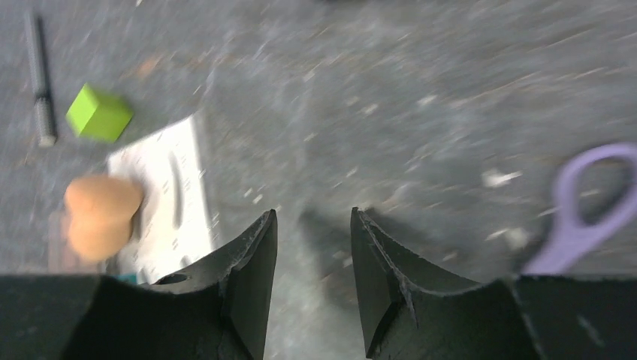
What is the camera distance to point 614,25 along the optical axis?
0.408 ft

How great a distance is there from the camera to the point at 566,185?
12.5 cm

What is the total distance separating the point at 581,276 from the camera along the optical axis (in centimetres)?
12.1

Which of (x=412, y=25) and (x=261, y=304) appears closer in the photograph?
(x=261, y=304)

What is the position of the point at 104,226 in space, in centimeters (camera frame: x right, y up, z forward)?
(-12.5, -2.6, 18.9)

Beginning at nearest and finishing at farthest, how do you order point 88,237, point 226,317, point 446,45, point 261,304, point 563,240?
point 226,317 < point 261,304 < point 563,240 < point 446,45 < point 88,237

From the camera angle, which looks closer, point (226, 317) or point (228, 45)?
point (226, 317)

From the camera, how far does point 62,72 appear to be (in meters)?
0.270

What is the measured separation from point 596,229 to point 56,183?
1.123ft

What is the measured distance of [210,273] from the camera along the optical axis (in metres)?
0.078

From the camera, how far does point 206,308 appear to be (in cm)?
5.3

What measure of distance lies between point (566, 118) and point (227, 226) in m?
0.169

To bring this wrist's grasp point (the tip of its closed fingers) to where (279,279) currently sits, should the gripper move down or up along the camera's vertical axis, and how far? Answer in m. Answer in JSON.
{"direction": "down", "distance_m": 0.035}

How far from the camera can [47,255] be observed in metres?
0.253

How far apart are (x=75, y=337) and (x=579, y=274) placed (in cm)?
15.4

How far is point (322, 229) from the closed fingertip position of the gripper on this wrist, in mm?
16

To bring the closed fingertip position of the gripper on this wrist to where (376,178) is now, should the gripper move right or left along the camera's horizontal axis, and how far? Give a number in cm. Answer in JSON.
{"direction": "right", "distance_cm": 3.0}

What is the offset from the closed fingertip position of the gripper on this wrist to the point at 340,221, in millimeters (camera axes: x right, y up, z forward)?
(13, -3, 11)

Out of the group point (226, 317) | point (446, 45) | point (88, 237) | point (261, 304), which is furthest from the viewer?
point (88, 237)

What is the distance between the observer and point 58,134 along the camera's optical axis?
0.863 feet

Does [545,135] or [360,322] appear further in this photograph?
[360,322]

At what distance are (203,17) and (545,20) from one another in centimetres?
19.0

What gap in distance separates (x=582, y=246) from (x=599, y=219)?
0.012 meters

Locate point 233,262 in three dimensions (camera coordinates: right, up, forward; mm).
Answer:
(-22, -22, 87)

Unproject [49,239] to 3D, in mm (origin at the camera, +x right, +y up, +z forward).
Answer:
(-212, -46, 255)

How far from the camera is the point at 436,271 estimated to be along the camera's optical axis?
0.079 metres

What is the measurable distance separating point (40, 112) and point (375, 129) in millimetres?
277
